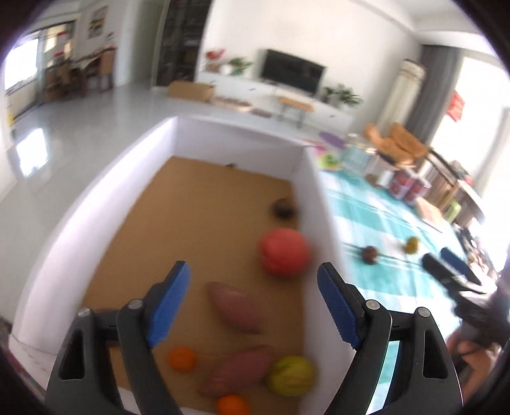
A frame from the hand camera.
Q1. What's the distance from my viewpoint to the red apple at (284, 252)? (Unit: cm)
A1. ~23.9 centimeters

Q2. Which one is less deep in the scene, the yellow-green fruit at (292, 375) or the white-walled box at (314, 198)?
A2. The yellow-green fruit

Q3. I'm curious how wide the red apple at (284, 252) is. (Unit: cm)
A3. ~6.9 centimeters

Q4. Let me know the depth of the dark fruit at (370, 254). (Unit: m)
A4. ~0.324 meters

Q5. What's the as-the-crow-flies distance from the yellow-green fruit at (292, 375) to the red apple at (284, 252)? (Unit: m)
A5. ~0.147 meters

